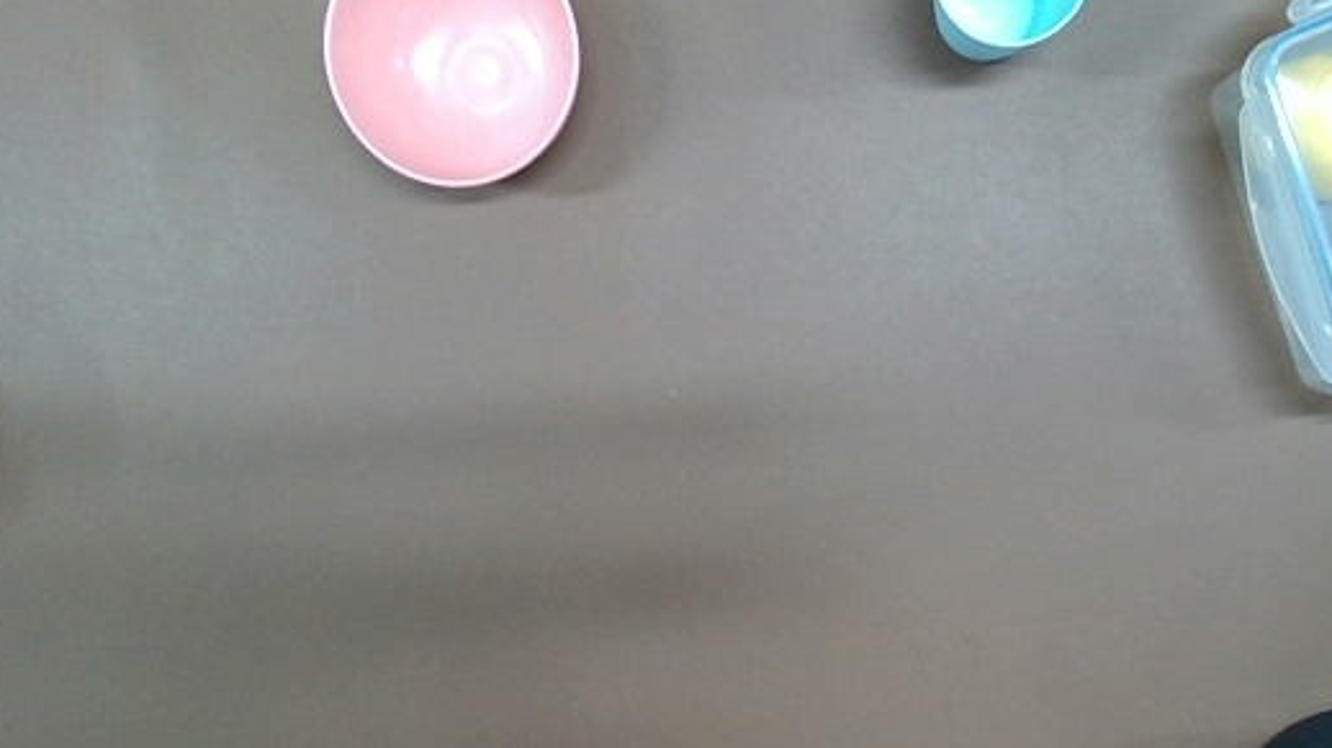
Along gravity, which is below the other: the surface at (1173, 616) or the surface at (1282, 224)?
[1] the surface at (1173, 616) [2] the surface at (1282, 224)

[1] the surface at (1173, 616)

